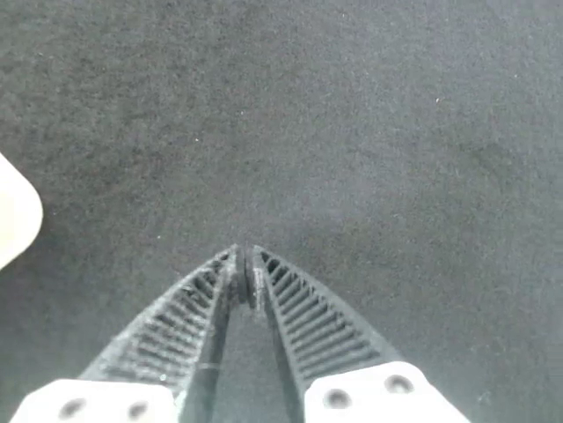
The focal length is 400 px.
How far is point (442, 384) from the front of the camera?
17.4 centimetres

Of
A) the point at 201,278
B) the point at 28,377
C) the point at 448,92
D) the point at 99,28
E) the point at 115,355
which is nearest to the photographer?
the point at 115,355

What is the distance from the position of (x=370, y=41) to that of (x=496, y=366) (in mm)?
161

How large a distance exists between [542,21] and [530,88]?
0.136 ft

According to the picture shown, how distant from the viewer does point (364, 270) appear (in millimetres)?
176

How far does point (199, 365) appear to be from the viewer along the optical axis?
90 millimetres

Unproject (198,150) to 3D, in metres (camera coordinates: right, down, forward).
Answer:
(-0.034, -0.024, 0.173)

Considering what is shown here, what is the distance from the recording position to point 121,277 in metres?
0.160

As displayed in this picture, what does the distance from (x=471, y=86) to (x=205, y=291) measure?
0.169 meters

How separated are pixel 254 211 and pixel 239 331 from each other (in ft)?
0.163

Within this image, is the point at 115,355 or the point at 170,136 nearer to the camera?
the point at 115,355

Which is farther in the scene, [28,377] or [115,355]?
[28,377]

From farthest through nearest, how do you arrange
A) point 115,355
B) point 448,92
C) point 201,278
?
point 448,92
point 201,278
point 115,355

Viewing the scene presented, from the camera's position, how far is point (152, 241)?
16.4 cm

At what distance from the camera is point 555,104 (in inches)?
8.16

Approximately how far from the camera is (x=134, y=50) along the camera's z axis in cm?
17.5

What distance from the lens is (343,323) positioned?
0.322 ft

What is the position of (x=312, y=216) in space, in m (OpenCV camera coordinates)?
(0.016, 0.005, 0.176)

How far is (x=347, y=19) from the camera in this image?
0.195 metres

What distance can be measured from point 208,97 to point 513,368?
0.183 metres

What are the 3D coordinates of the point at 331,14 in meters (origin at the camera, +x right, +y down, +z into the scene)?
(0.027, -0.092, 0.194)

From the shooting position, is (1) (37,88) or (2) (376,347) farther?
(1) (37,88)

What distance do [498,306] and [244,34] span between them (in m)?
0.171
